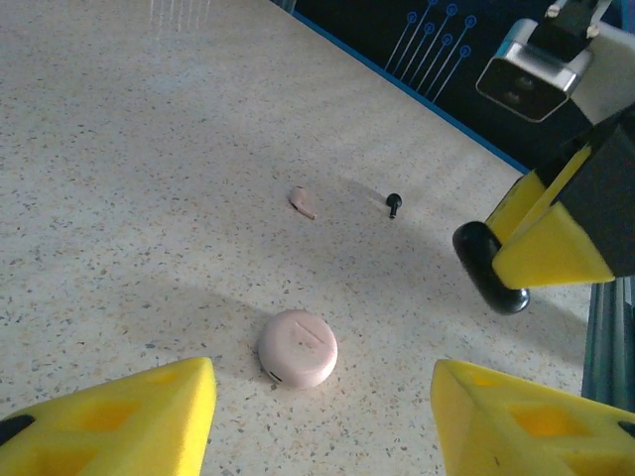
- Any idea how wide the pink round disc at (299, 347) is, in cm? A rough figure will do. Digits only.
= 5
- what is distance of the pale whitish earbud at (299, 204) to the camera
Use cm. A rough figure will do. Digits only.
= 34
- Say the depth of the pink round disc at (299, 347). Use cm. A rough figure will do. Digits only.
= 23
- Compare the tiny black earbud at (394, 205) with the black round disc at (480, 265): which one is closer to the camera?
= black round disc
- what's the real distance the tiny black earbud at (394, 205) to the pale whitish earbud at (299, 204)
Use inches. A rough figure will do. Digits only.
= 4
